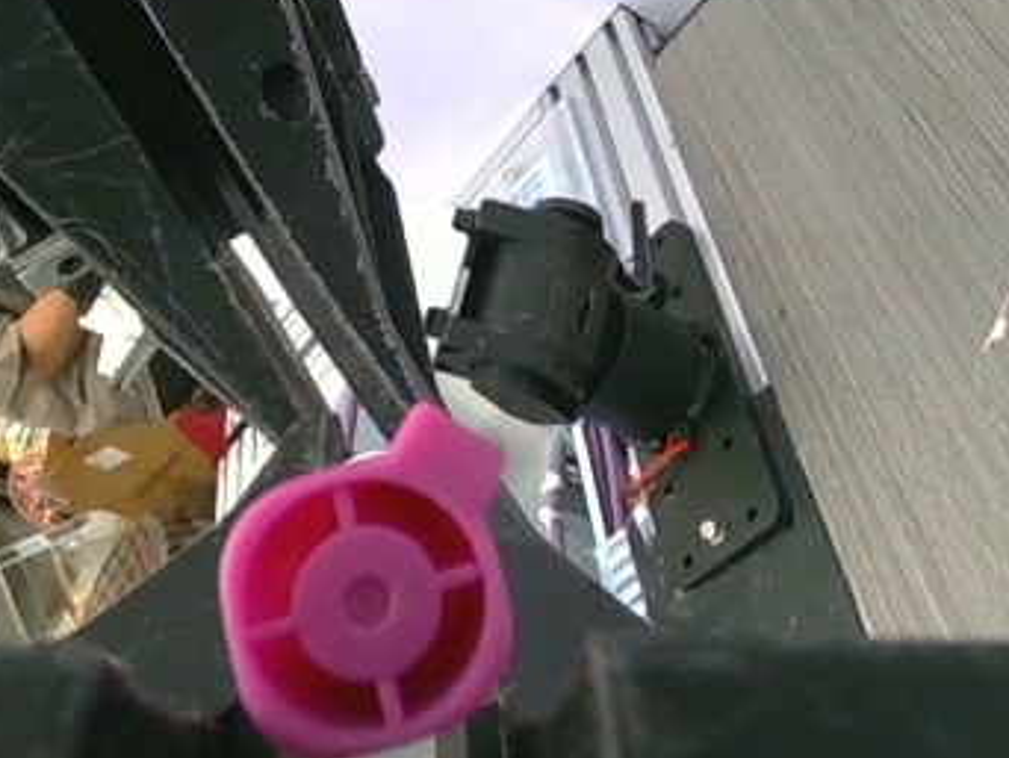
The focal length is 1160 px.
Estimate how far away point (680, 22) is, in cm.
77.2
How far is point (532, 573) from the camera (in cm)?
9.2
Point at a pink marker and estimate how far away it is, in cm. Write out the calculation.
Position in the image: (361, 573)
Edge pixels: (221, 592), (501, 577)
Size in the image = √((501 − 221)² + (592 − 577)²) = 280 px
True size ≈ 1.7 cm
Distance = focal length × true size / size in the image = 1160 × 1.7 / 280 = 7.0 cm
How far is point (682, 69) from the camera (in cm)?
67.9
